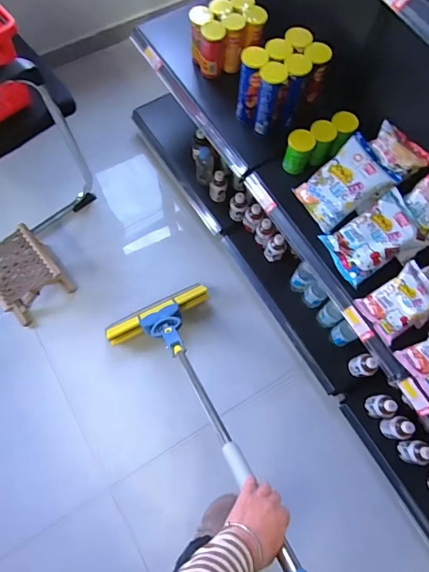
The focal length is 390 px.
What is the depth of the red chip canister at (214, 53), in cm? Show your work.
Endpoints: (214, 19), (209, 79)
Actual size ≈ 17.9 cm
Size in the image = √((214 - 209)² + (79 - 19)²) = 60 px
Depth = focal length × actual size / size in the image = 390 × 17.9 / 60 = 116.3 cm
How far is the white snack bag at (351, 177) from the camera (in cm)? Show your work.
Endpoints: (305, 209), (374, 157)
Actual size ≈ 23.0 cm
Size in the image = √((374 - 305)² + (209 - 157)²) = 86 px
Depth = focal length × actual size / size in the image = 390 × 23.0 / 86 = 104.3 cm
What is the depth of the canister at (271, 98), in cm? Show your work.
Endpoints: (274, 61), (265, 135)
Actual size ≈ 20.5 cm
Size in the image = √((274 - 265)² + (135 - 61)²) = 75 px
Depth = focal length × actual size / size in the image = 390 × 20.5 / 75 = 106.6 cm
